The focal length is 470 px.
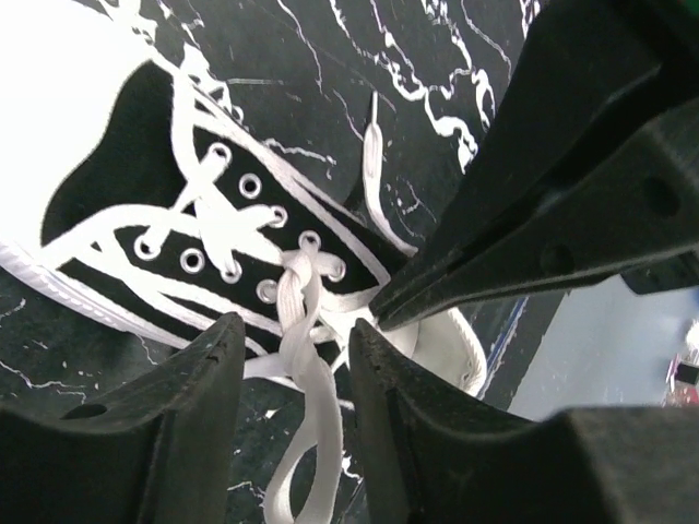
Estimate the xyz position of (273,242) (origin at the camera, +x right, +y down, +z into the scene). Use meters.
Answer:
(-0.028, -0.007, 0.169)

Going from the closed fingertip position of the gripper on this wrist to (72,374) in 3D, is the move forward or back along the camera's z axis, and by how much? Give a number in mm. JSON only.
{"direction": "forward", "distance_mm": 35}

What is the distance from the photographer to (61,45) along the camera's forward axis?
0.134m

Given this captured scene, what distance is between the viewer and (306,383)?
0.150 metres

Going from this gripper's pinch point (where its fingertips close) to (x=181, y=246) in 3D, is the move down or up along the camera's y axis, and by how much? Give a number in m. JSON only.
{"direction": "up", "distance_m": 0.025}

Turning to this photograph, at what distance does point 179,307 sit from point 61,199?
0.052 metres

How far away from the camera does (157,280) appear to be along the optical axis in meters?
0.157

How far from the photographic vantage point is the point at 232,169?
0.539 feet

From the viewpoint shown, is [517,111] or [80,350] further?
[80,350]

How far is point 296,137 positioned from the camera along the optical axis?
241 mm

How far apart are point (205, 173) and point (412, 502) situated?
12.7cm

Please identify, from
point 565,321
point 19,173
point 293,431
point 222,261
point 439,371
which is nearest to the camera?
point 19,173

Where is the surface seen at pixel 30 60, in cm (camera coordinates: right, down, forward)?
(-9.4, -6.0, 13.0)

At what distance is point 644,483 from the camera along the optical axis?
1.27 inches

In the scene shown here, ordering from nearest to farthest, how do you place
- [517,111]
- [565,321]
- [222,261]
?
[517,111]
[222,261]
[565,321]

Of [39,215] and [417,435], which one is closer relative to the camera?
[417,435]

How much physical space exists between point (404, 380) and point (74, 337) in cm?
15.2

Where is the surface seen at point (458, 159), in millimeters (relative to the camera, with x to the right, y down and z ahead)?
(73, -69, 330)

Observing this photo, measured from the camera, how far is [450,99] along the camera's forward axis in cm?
31.6

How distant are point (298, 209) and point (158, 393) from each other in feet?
0.349

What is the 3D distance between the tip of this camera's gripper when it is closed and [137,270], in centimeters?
5.7

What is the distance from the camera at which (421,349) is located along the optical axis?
26.0 centimetres

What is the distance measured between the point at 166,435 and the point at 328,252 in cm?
11.9

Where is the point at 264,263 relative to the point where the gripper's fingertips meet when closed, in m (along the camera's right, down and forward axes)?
(-0.012, -0.019, 0.016)

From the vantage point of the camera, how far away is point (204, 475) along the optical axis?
0.277 ft

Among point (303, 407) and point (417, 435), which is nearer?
point (417, 435)
